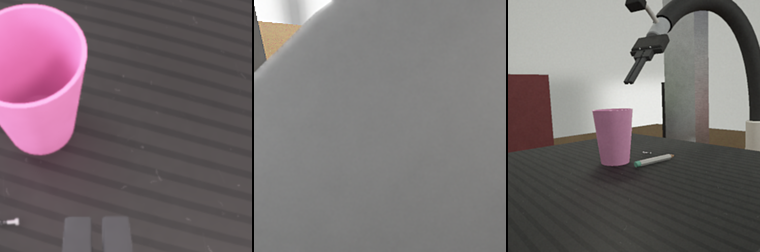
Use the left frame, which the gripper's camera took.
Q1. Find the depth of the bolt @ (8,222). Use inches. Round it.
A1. 14

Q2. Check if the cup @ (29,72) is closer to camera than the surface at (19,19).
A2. No.

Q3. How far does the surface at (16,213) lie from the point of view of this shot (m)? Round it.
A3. 0.35

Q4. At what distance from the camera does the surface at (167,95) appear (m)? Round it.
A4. 0.41

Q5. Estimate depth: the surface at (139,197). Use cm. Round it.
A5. 37

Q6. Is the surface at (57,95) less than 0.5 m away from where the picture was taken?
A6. Yes.

